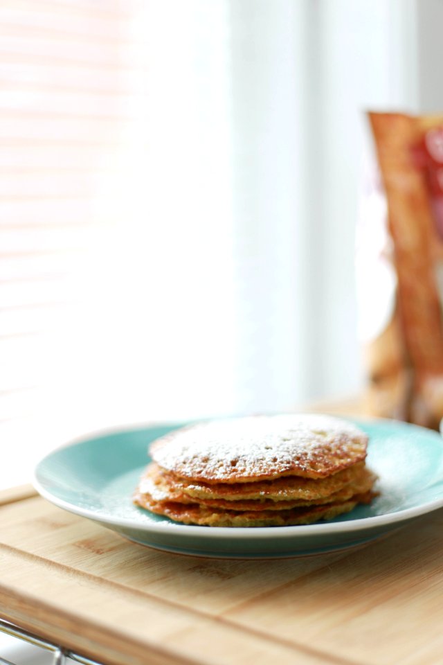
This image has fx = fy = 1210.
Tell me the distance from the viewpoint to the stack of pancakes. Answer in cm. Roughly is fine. 61 cm.
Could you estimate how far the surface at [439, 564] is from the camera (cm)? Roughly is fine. 63 cm.
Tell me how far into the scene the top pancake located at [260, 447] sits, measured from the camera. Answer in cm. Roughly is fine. 63 cm.
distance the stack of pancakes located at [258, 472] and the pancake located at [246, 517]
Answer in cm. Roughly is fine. 2 cm.
